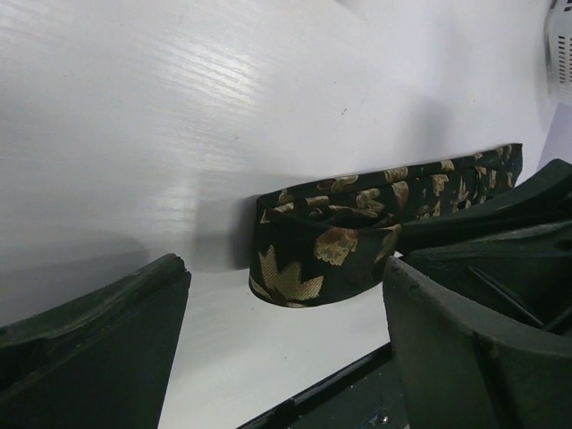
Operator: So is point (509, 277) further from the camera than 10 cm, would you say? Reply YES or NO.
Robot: YES
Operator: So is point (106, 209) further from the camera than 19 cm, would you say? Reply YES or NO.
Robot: NO
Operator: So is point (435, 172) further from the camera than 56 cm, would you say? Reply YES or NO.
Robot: NO
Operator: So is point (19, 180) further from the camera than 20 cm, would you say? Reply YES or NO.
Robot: NO
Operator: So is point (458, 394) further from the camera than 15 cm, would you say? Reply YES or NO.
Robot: NO
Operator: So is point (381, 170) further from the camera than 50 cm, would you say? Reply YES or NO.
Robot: NO
